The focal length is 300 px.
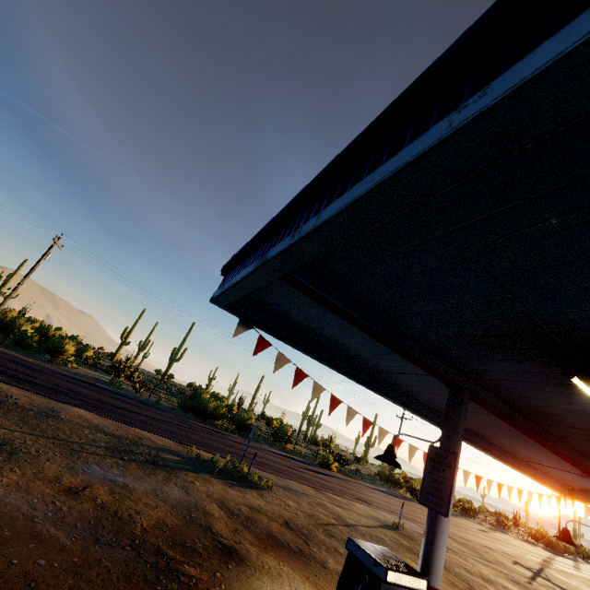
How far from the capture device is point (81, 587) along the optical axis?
11.7 ft

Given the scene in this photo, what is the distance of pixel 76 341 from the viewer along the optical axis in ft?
174

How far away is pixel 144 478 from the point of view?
23.8 ft

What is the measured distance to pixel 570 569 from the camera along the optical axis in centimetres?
2644

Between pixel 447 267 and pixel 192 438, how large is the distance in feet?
47.9

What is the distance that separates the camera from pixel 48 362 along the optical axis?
62.4 ft

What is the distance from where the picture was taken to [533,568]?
18953 millimetres

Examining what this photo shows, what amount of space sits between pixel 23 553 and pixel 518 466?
11501 mm

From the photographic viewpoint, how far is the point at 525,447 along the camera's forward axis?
7.30 meters

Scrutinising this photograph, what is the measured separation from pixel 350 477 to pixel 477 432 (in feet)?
78.6

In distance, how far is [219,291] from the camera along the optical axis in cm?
494

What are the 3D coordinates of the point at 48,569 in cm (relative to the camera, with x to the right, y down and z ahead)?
(-302, 336, 362)

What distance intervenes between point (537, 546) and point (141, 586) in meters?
57.5

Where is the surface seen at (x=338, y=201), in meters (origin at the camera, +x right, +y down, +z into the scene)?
(0.32, -0.69, 2.18)

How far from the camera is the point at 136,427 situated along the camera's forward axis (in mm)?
11453

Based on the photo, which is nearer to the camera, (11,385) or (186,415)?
(11,385)

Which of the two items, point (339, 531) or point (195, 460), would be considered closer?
point (339, 531)

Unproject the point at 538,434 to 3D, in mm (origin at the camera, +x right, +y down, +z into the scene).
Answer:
(4391, 2515, 5312)

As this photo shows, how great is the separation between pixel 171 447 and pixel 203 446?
7.93ft

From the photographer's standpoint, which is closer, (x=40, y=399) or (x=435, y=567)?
(x=435, y=567)

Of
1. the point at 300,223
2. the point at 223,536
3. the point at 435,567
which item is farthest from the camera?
the point at 223,536

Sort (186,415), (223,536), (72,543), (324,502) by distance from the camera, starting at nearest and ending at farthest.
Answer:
(72,543) < (223,536) < (324,502) < (186,415)

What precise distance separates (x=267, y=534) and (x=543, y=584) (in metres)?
18.3
